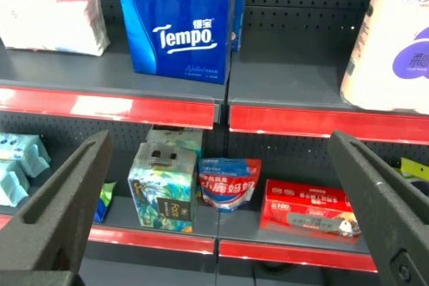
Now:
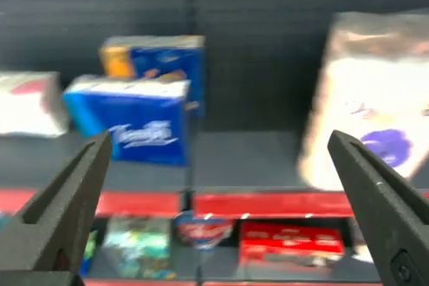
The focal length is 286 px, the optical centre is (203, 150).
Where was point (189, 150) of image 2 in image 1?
[227, 67]
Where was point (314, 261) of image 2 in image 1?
[340, 225]
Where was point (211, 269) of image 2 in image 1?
[230, 229]
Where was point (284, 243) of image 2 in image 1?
[311, 201]
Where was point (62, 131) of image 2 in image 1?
[101, 51]
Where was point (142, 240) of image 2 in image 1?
[165, 178]
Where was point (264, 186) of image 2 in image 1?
[303, 103]
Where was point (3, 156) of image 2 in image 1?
[42, 66]
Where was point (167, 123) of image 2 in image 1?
[211, 23]
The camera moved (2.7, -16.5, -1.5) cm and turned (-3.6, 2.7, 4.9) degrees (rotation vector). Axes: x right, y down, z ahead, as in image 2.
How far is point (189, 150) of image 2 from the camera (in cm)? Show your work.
Match in image 1: (227, 67)
Lens distortion: small
Without the rotation = (227, 67) rotated by (3.6, -2.7, -4.9) degrees = (206, 46)
Disparity in y = 46 - 150 = -104 px
Pixels from centre = 46 - 150 = -104 px
Depth = (focal length * move down - pixels from centre * move ahead) / disparity = (286 * (-16.5) - (-104) * (-1.5)) / (-104) = (-4719 - 156) / (-104) = -4875 / (-104) = 46.9 cm
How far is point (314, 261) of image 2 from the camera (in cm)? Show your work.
Match in image 1: (340, 225)
Lens distortion: small
Without the rotation = (340, 225) rotated by (3.6, -2.7, -4.9) degrees = (327, 194)
Disparity in y = 194 - 261 = -67 px
Pixels from centre = 194 - 150 = 44 px
Depth = (focal length * move down - pixels from centre * move ahead) / disparity = (286 * (-16.5) - 44 * (-1.5)) / (-67) = (-4719 - (-66)) / (-67) = -4653 / (-67) = 69.4 cm
